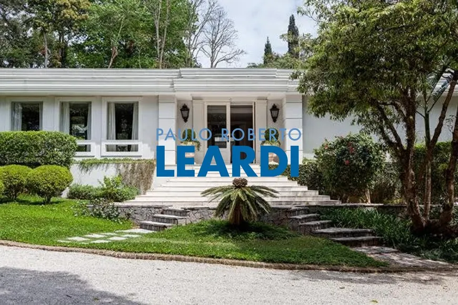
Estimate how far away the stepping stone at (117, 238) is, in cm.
803.9
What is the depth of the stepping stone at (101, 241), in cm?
755.7
